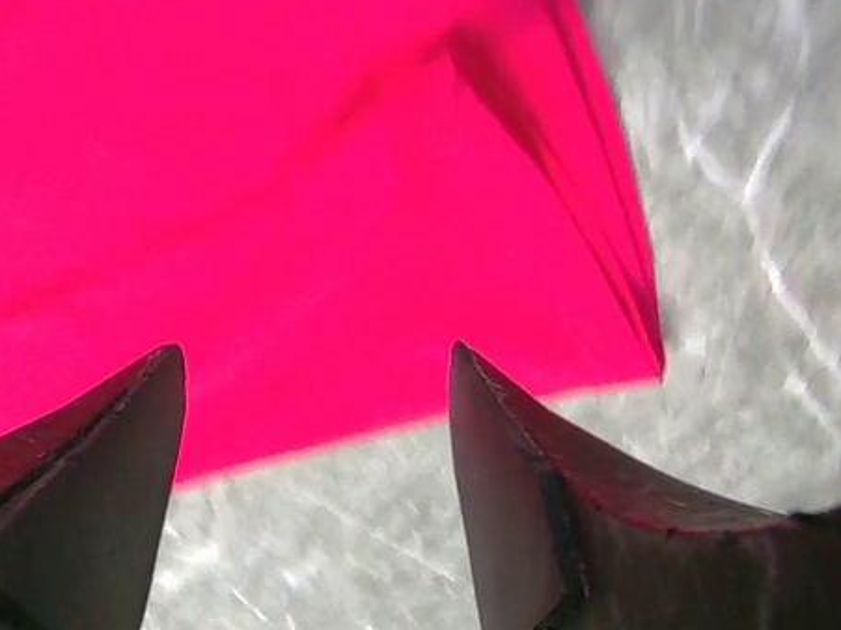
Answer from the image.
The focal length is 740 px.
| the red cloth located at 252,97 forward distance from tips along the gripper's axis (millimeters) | 111 |
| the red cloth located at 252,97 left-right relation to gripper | left |
